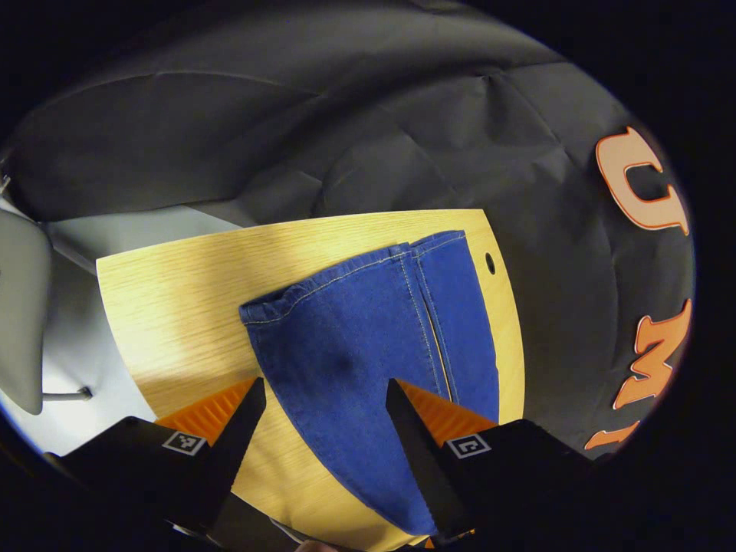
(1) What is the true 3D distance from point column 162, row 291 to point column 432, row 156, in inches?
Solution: 30.8 in
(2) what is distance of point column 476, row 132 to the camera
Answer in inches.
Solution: 21.8 in
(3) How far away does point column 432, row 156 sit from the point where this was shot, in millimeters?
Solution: 669 mm
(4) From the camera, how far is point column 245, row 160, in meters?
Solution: 0.610 m
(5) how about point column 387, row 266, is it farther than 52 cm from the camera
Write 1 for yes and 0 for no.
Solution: 0
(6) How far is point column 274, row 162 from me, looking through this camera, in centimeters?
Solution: 69.8 cm
